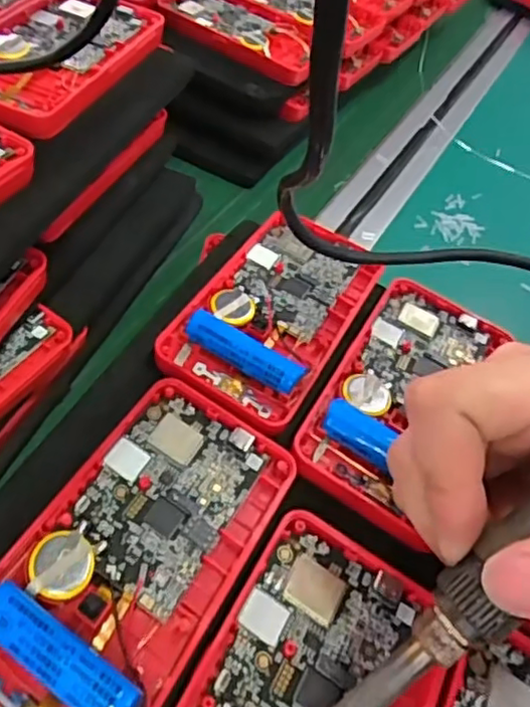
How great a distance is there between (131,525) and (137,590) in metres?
0.020

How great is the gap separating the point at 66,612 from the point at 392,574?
0.105 meters

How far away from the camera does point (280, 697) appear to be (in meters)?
0.203

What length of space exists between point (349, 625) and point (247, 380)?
92mm

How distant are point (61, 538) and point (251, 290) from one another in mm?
135

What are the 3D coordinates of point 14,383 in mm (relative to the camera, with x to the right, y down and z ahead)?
(-101, 12, 252)

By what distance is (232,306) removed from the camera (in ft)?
0.923

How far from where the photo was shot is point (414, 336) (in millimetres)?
299

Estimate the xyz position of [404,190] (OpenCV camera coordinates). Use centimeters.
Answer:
(9.5, -11.3, 43.9)

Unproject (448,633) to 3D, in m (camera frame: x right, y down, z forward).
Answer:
(0.045, 0.069, 0.181)

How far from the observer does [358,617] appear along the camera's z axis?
0.221m

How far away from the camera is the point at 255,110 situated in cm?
40.9

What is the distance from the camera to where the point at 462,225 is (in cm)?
43.0

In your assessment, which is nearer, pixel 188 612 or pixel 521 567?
pixel 521 567

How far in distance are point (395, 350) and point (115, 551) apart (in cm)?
14.8

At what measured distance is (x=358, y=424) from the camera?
257 mm

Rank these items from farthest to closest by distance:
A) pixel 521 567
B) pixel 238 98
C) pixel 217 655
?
pixel 238 98 > pixel 217 655 > pixel 521 567

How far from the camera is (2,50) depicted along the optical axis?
0.258 metres

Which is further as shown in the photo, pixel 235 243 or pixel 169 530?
pixel 235 243

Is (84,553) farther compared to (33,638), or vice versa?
(84,553)

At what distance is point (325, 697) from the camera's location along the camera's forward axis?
206 millimetres

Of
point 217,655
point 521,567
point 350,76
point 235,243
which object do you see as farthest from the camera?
point 350,76

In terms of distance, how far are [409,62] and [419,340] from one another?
1.134 ft
